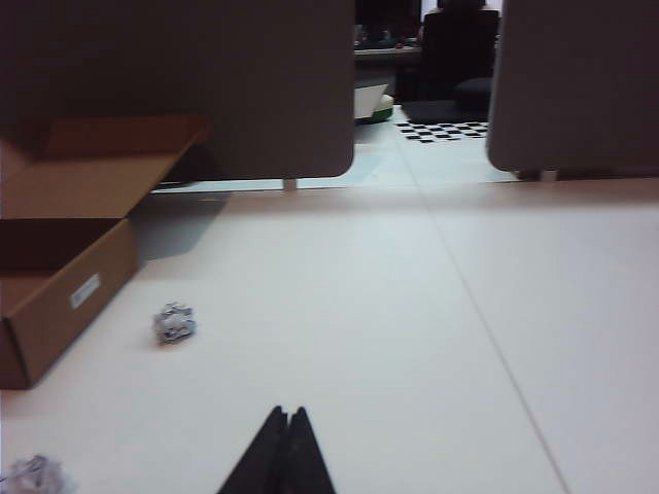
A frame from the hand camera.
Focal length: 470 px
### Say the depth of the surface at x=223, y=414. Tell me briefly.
321mm from the camera.

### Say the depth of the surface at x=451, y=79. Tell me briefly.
2763mm from the camera.

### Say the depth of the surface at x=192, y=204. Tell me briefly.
688mm from the camera.

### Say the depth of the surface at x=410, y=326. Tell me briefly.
406mm from the camera.

